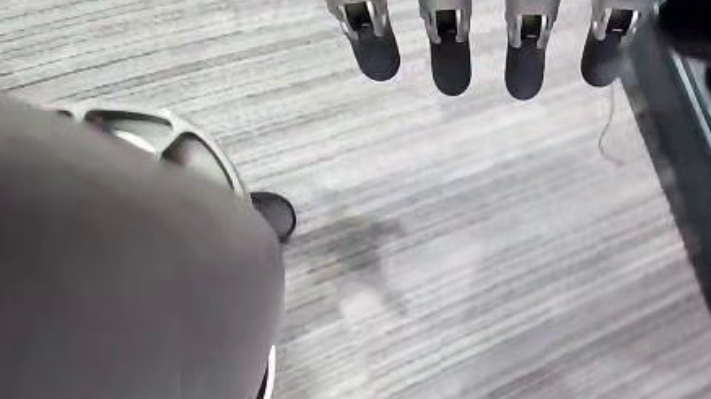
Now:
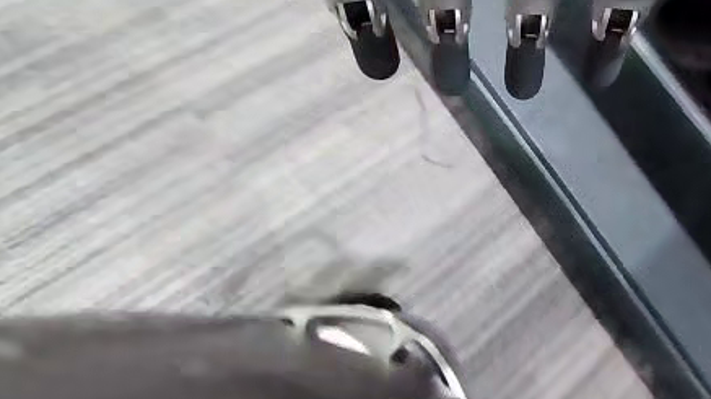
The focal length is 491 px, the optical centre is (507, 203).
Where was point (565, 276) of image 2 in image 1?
[701, 294]
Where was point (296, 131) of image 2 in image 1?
[497, 97]
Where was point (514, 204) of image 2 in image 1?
[671, 213]
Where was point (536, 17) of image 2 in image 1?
on the gripper
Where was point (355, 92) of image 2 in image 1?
[554, 72]
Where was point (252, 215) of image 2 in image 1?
[446, 165]
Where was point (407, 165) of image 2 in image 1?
[583, 151]
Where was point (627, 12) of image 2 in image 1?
on the gripper
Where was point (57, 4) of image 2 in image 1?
out of view
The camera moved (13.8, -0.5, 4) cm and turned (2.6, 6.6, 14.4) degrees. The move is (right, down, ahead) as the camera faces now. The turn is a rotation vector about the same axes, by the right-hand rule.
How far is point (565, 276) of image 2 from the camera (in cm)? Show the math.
Same point in image 1: (701, 294)
Lens distortion: small
Without the rotation = (701, 294) rotated by (-2.6, -6.6, -14.4) degrees = (658, 270)
Parallax in x = 658 - 565 = 93 px
Pixels from centre = 658 - 507 = 151 px
Depth = (focal length * move right - pixels from centre * move ahead) / parallax = (491 * 13.8 - 151 * 4) / 93 = (6775.8 - 604) / 93 = 6171.8 / 93 = 66.4 cm
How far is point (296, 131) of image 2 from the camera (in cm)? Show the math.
Same point in image 1: (497, 97)
Lens distortion: small
Without the rotation = (497, 97) rotated by (-2.6, -6.6, -14.4) degrees = (417, 132)
Parallax in x = 417 - 296 = 121 px
Pixels from centre = 417 - 507 = -90 px
Depth = (focal length * move right - pixels from centre * move ahead) / parallax = (491 * 13.8 - (-90) * 4) / 121 = (6775.8 - (-360)) / 121 = 7135.8 / 121 = 59.0 cm
